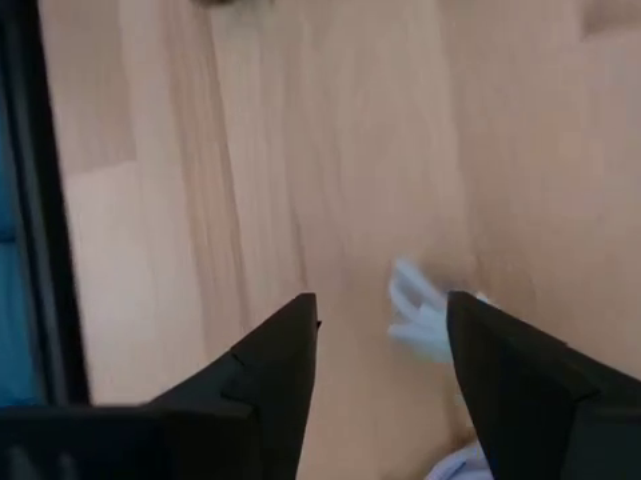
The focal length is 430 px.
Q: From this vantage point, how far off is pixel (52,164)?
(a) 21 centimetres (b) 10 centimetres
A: (a)
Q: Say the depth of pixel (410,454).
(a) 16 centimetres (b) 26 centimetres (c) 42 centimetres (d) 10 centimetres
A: (a)
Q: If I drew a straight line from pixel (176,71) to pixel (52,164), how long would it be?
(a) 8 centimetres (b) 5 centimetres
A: (a)
